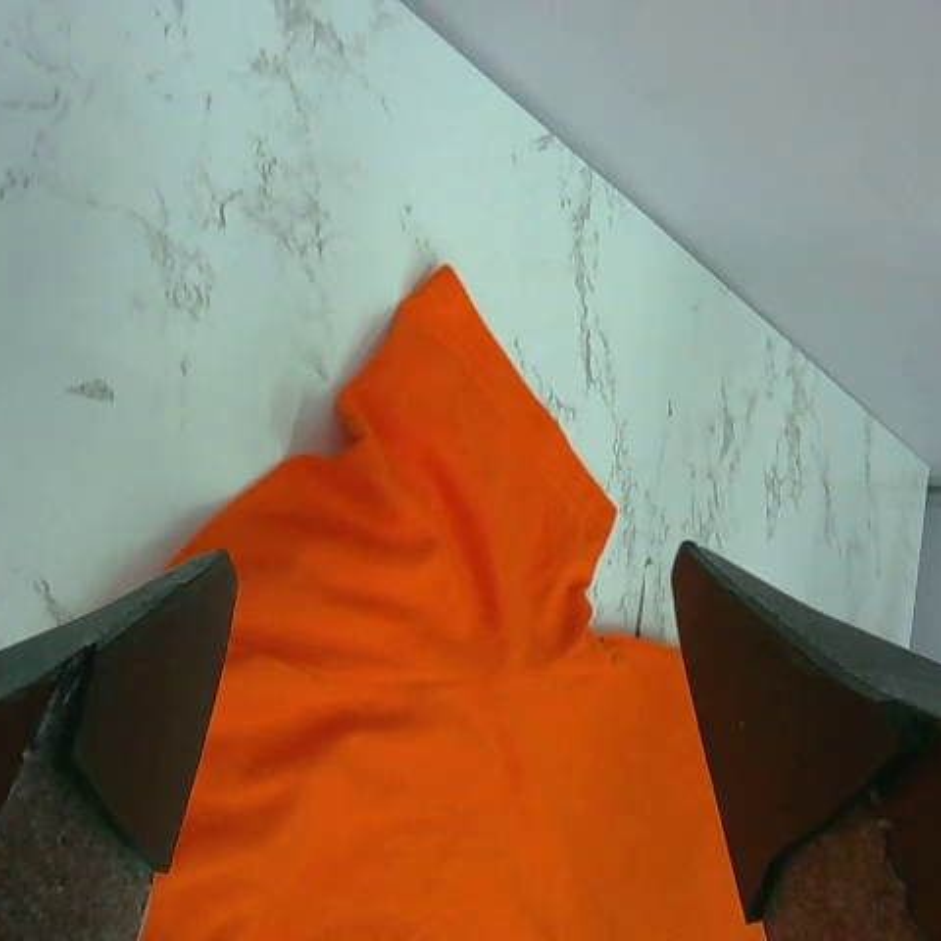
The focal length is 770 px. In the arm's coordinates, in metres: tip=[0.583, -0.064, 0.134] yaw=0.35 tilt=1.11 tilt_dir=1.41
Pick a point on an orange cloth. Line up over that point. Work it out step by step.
Orange cloth: pixel (440, 763)
Going straight down, the gripper lands at: (186, 543)
Gap right in the picture ≈ 0.102 m
Gap up in the picture ≈ -0.091 m
Picture right, in the arm's axes = (cos(yaw), sin(yaw)) = (cos(0.35), sin(0.35)) = (0.939, 0.343)
Picture up, in the arm's axes = (-sin(yaw), cos(yaw)) = (-0.343, 0.939)
Move = gap right × picture right + gap up × picture up = 0.102 × (0.939, 0.343) + (-0.091) × (-0.343, 0.939) = (0.127, -0.050) m
Target = tip + move = (0.583, -0.064) + (0.127, -0.050) = (0.710, -0.114) m
Length of the move = √(0.127² + (-0.050)²) = 0.136 m
Lined up to begin with (within 0.02 m)? 0.136 ≥ 0.02, so no
